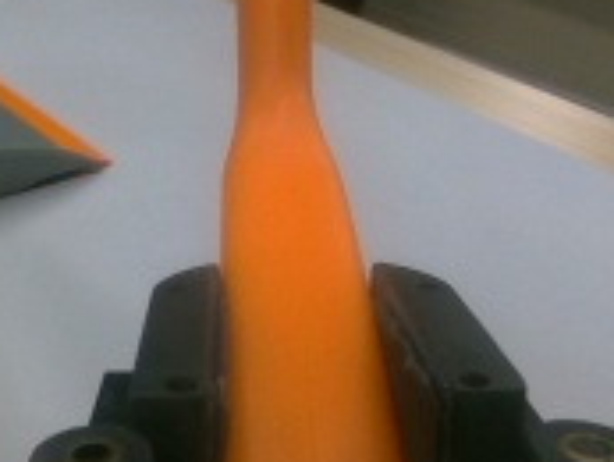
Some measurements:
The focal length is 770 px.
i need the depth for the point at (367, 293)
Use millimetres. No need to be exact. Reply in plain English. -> Close to 104 millimetres.
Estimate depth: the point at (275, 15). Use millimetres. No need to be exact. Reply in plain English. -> The depth is 127 millimetres.
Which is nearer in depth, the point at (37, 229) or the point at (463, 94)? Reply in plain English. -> The point at (37, 229), by the look of it.
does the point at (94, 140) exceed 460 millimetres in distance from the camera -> no
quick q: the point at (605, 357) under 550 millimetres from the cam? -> yes
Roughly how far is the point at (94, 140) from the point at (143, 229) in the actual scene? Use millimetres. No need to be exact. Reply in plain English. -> My estimate is 74 millimetres.
